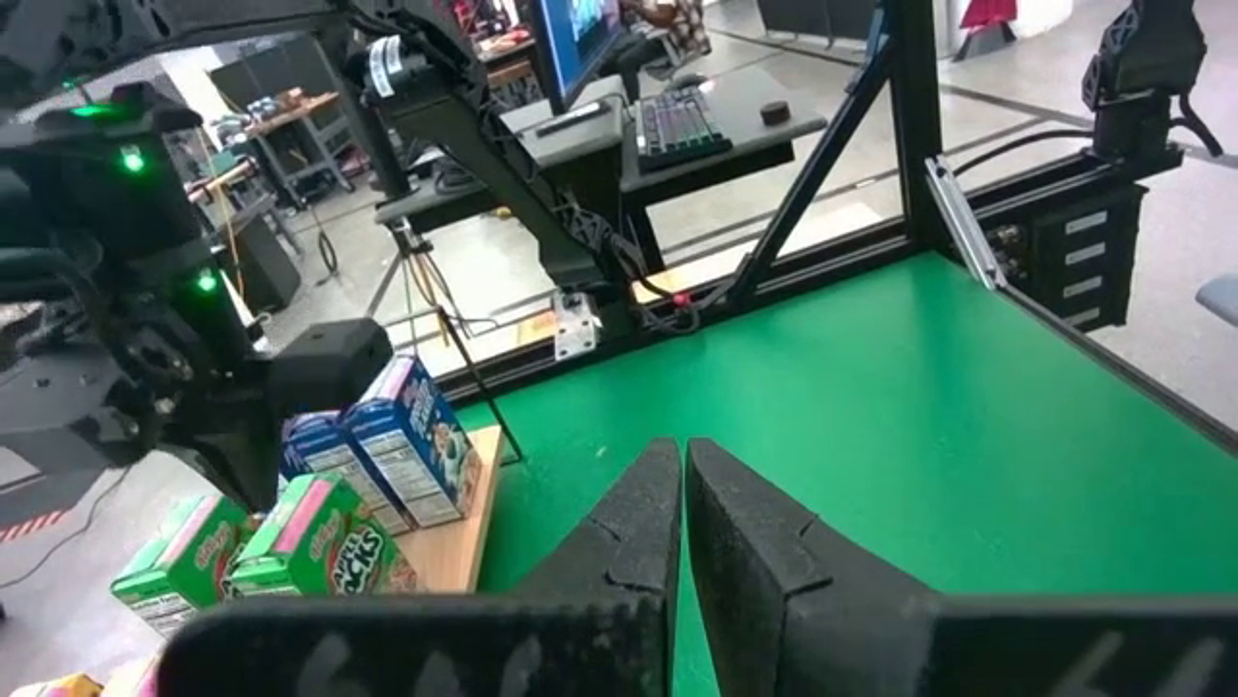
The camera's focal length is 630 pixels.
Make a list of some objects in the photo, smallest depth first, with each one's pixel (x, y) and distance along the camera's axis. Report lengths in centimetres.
- green cereal box: [182, 572], 37.7 cm
- blue cereal box: [409, 432], 46.3 cm
- wooden board: [447, 558], 47.7 cm
- black electronics box: [1076, 262], 72.2 cm
- black desk: [581, 157], 103.3 cm
- black keyboard: [672, 126], 114.3 cm

